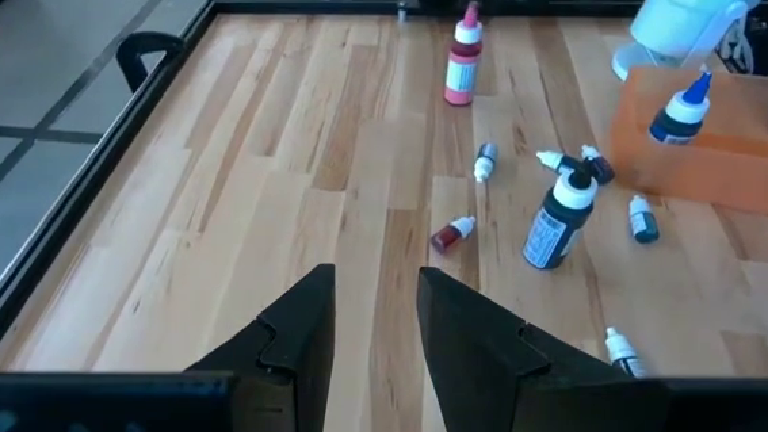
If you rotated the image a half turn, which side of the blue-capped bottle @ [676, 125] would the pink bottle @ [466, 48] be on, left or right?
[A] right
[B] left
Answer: [A]
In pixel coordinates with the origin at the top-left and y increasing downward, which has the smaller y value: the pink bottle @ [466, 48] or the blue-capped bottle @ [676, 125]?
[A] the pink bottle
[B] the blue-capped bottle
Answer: [A]
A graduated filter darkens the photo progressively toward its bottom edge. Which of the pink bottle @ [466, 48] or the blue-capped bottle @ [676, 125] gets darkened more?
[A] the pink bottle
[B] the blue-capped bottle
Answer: [B]
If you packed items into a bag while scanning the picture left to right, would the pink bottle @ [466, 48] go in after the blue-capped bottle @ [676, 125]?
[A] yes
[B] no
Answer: [B]
